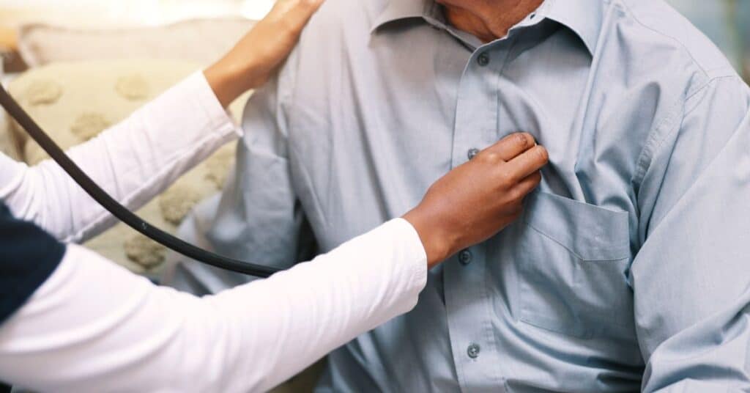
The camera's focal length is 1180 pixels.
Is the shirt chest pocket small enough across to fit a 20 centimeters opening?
yes

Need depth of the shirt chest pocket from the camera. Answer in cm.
111.3 centimeters

